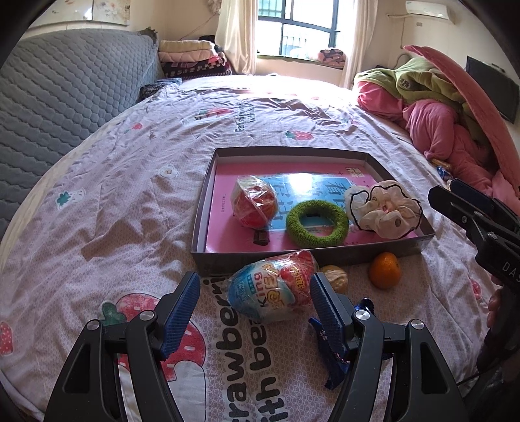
### How wide is the wrapped red ball, so I know how far to open the claw?
5.4 centimetres

### Is the blue wrapper nearer the camera than the bedsheet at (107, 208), or is it the reverse?
the blue wrapper

### From the blue wrapper at (334, 364), how far is the bedsheet?
34.2 centimetres

### Which one is more in the foreground, the egg-shaped toy packet or the shallow box?
the egg-shaped toy packet

